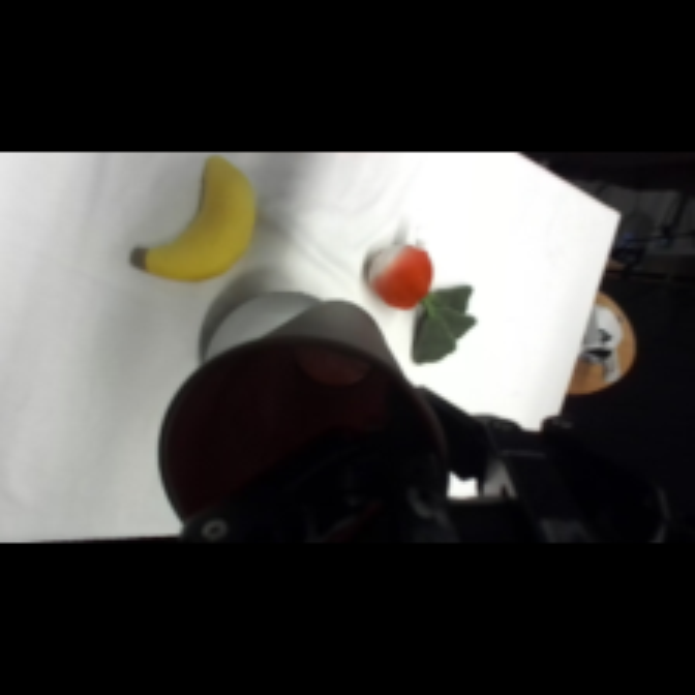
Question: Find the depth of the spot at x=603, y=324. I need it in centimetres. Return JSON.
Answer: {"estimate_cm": 127.8}

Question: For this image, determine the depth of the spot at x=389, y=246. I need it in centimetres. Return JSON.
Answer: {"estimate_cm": 51.1}

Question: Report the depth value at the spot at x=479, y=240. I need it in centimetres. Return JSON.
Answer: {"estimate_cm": 58.0}

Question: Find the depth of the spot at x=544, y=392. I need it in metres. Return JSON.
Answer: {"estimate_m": 0.729}

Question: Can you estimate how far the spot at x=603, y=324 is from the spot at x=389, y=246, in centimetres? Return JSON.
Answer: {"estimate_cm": 111.8}

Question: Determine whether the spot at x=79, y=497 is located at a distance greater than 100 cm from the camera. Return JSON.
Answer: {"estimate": false}

